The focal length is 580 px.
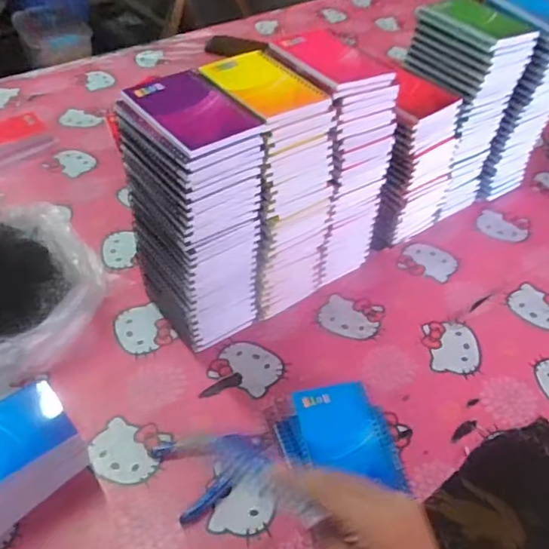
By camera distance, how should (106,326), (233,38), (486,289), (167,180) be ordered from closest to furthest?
(167,180) < (106,326) < (486,289) < (233,38)

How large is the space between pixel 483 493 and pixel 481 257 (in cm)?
38.4

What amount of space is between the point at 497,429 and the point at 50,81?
1065 mm

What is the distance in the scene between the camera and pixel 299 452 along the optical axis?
0.60 m

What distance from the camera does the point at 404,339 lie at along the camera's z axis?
0.74m

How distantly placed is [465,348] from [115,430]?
0.44 metres

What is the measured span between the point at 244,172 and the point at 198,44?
92.3 centimetres

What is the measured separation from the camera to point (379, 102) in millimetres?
651

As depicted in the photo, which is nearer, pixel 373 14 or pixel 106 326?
pixel 106 326

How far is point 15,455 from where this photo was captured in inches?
20.82

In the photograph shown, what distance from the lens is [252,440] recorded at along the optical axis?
0.63 m

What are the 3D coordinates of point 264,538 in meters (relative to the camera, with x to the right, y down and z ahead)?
(-0.010, 0.254, 0.556)

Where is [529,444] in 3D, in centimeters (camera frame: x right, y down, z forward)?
(28.4, 19.0, 64.5)

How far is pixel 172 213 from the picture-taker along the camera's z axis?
57.9 cm

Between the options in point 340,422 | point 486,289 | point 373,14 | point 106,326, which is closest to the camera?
point 340,422

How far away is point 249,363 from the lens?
0.70 metres

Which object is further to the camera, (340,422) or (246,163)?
(340,422)

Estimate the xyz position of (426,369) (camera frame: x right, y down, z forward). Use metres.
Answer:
(0.187, 0.117, 0.709)

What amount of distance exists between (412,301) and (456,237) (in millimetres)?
167

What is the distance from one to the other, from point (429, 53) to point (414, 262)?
29.1 cm

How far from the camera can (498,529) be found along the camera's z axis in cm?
56.3

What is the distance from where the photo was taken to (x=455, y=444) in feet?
2.10

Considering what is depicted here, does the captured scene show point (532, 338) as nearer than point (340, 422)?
No
